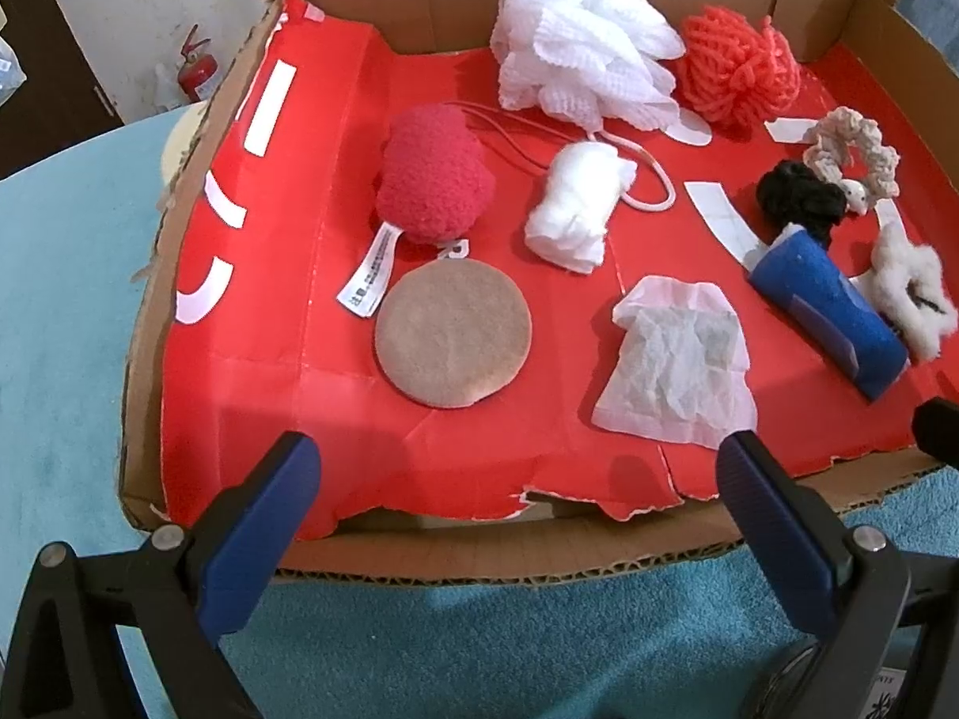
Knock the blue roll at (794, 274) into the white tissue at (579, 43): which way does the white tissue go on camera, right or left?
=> left
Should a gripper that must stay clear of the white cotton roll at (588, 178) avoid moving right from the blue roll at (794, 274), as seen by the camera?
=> no
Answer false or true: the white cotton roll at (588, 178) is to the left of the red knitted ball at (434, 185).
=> false
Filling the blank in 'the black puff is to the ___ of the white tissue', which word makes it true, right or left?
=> right
